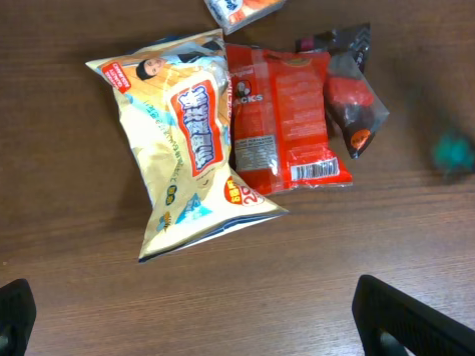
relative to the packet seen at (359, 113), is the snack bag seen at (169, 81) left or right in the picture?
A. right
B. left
B. left
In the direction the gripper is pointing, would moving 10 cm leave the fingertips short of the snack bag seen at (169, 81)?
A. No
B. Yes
B. Yes
